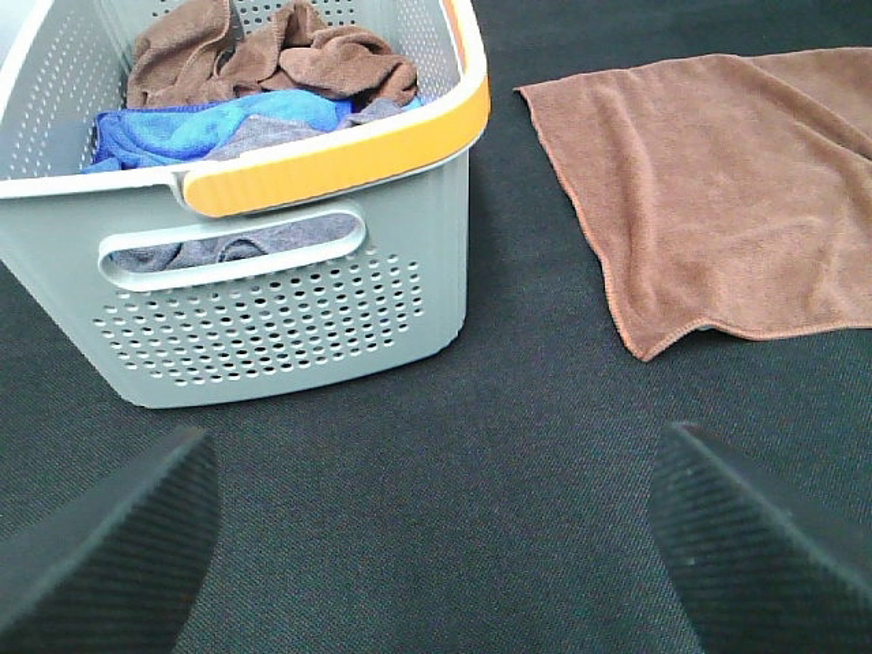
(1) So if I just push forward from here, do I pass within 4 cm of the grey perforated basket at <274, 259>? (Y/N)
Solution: N.
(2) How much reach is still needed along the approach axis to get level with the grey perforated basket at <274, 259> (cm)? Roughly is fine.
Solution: 22 cm.
